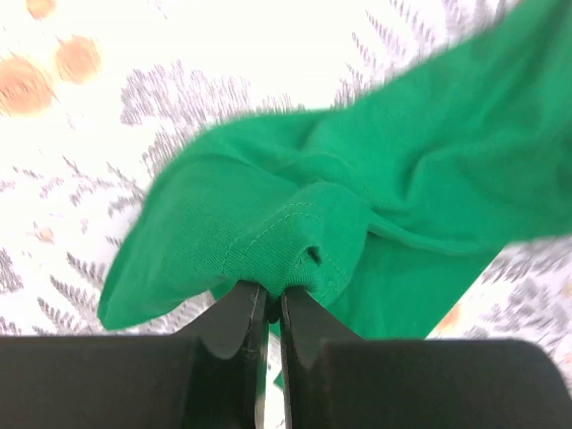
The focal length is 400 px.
What distance is the spot at pixel x=297, y=106 from the camera at (cm)? Round it.
28

Which is closest to the camera between the t-shirt located at x=293, y=248 and the spot at pixel x=500, y=17?
t-shirt located at x=293, y=248

What's the depth to the spot at pixel x=279, y=117 (cm)? Round it.
27

